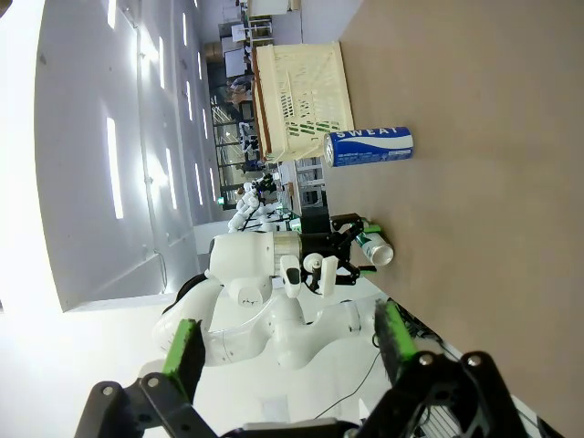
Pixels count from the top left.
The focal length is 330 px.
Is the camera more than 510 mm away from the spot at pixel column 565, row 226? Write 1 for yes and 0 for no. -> 0
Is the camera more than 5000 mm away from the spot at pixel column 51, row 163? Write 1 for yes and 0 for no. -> 0
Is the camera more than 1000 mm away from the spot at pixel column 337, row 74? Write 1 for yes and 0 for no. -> 0
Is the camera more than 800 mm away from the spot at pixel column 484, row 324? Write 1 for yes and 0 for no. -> 0
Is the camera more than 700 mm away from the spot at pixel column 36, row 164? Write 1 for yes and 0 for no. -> 1
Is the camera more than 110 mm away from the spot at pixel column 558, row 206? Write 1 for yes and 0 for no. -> 1
